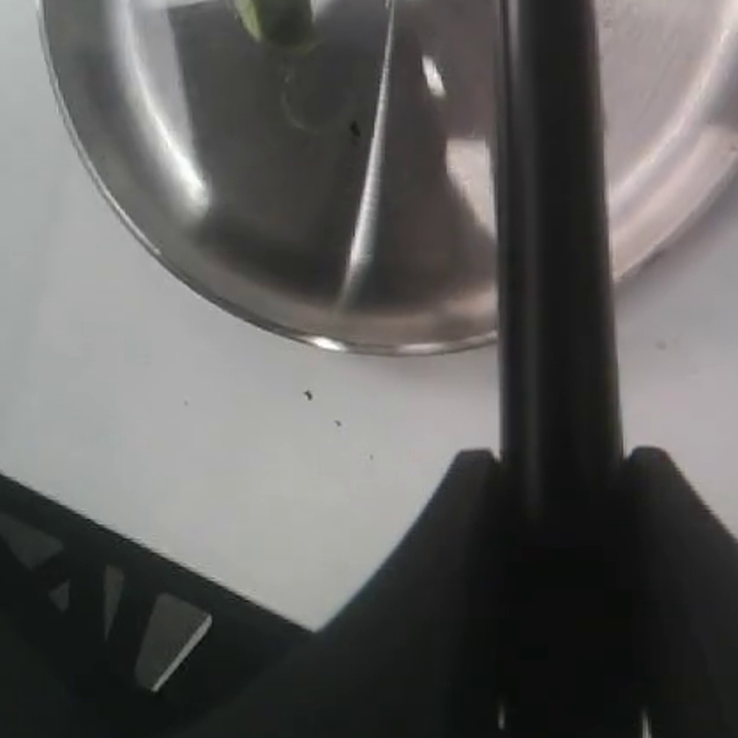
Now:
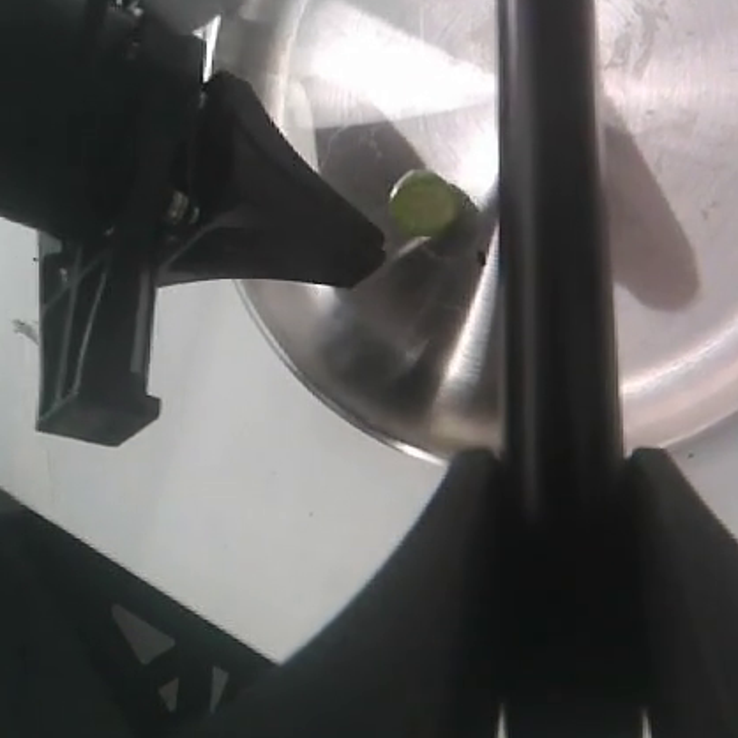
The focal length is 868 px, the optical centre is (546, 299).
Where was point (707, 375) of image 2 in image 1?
hidden
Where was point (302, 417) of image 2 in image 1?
[174, 303]
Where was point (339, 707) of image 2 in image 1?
on the gripper
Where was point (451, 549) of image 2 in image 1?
on the gripper
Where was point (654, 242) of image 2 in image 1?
hidden
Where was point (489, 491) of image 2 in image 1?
on the gripper
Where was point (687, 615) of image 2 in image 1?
on the gripper
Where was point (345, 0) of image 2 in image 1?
out of view
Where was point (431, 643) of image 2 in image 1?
on the gripper
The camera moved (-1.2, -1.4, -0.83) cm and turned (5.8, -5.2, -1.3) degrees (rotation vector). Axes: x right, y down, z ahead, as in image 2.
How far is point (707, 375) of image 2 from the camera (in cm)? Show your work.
In image 1: hidden, so can't triangulate
Estimated depth ≈ 27.6 cm
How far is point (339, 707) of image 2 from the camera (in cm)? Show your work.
In image 1: it moves with the camera, so can't triangulate
Estimated depth ≈ 6.8 cm
